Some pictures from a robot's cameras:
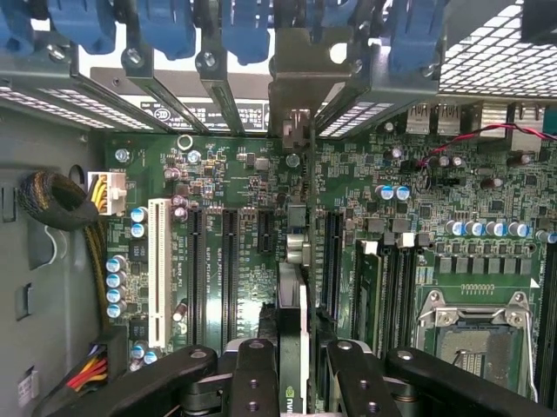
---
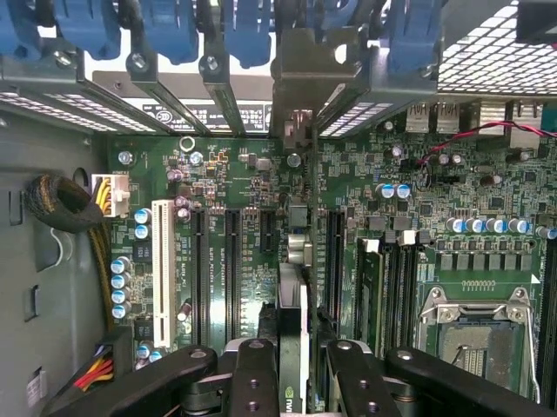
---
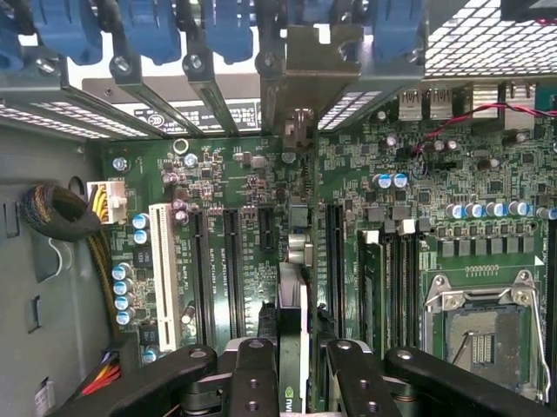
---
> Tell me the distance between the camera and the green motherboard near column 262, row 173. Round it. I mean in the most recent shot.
21 centimetres
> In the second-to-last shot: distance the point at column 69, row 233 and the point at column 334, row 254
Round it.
15 centimetres
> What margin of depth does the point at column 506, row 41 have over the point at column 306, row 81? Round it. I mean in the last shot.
2 centimetres
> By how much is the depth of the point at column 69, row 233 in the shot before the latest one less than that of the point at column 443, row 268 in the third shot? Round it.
5 centimetres
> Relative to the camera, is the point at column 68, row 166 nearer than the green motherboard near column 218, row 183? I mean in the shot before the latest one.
Yes
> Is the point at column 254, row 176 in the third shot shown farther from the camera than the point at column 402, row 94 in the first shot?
Yes
